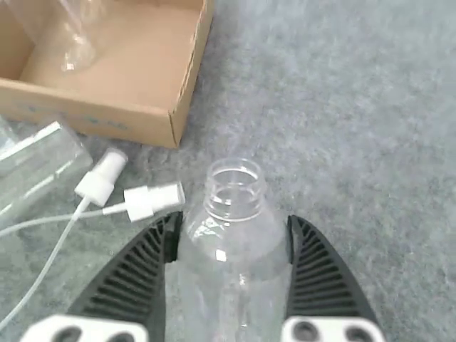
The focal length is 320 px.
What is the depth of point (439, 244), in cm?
25.1
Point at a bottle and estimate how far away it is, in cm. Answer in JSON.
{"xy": [233, 253], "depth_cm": 11.4}
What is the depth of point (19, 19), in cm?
26.9
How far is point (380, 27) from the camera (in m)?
0.348
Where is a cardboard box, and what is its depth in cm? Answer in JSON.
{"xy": [132, 96], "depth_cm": 29.3}
